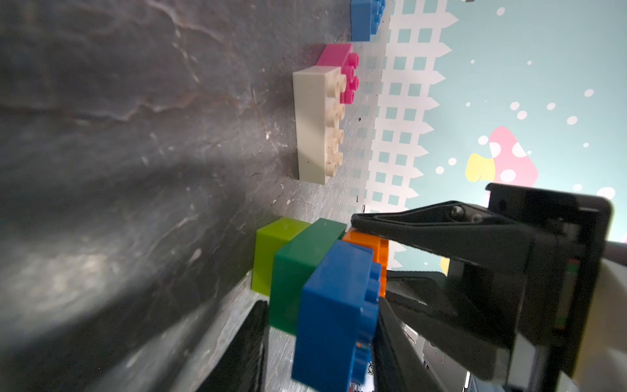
[INFO] nearest to cam (the surface at (153,374)|the surface at (529,209)): the surface at (153,374)
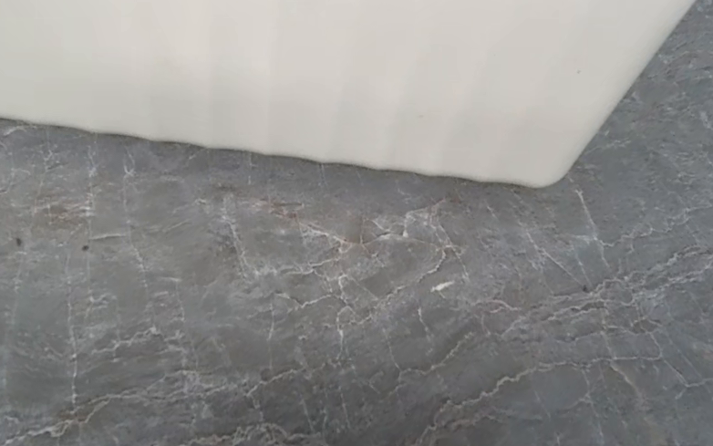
[INFO] nearest to cam (the surface at (25,141)|the surface at (650,167)): the surface at (25,141)
